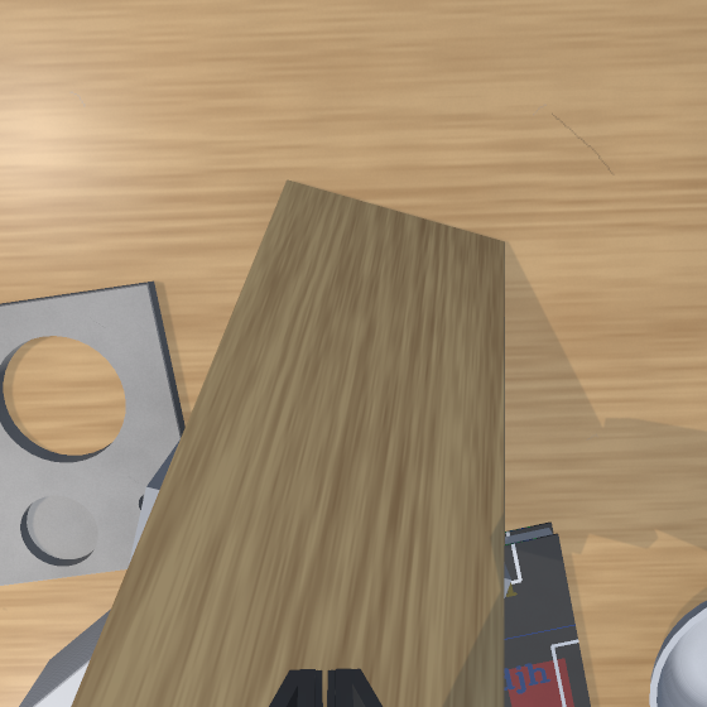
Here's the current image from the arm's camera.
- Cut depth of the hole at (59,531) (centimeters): 0.6
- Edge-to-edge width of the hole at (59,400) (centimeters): 5.4
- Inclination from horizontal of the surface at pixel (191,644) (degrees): 56
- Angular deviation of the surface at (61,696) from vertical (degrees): 89
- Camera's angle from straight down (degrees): 13
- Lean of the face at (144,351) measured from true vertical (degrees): 90
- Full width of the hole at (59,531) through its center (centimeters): 3.3
